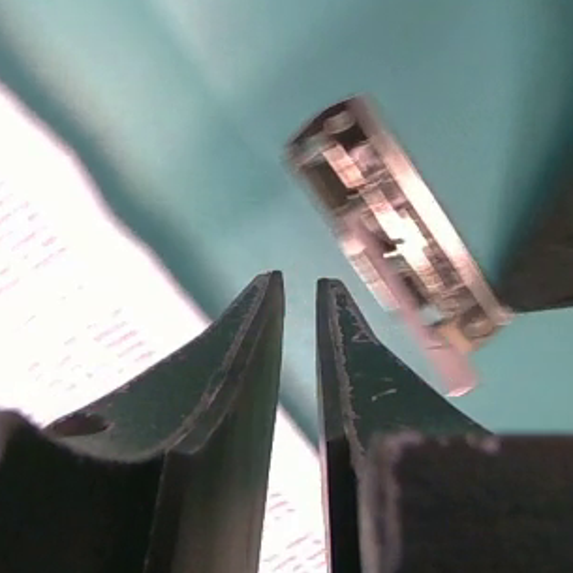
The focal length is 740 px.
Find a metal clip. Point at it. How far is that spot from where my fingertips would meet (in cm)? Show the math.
Where the fingertips would meet: at (297, 293), depth: about 14.9 cm
Metal clip: at (397, 237), depth: about 24.2 cm
Ahead = object depth - fingertip depth = 24.2 - 14.9 = 9.3 cm
Right of the fingertips: about 2.9 cm
Down from the fingertips: about -0.7 cm
Straight-line distance = sqrt(ahead^2 + right^2 + down^2) = sqrt(9.3^2 + 2.9^2 + (-0.7)^2) = 9.8 cm
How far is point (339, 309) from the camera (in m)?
0.12
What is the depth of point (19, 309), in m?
0.23
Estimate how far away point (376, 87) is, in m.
0.23
